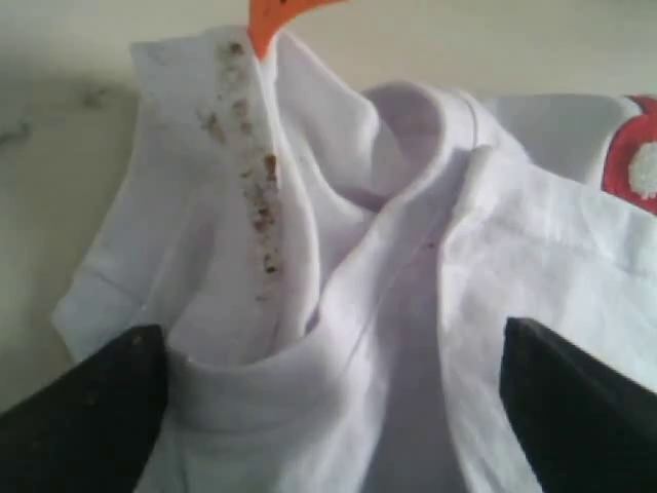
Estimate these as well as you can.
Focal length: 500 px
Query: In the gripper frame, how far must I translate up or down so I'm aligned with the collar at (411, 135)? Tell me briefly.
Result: Jog 4.4 centimeters up.
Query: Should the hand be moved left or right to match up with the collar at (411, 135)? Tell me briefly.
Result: Confirmed: right.
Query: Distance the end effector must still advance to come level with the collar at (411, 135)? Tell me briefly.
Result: 4.8 centimeters more.
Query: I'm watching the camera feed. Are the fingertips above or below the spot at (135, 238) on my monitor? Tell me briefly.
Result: In the photo, the fingertips are below the spot at (135, 238).
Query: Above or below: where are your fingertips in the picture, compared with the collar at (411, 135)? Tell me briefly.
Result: In the picture, the fingertips are below the collar at (411, 135).
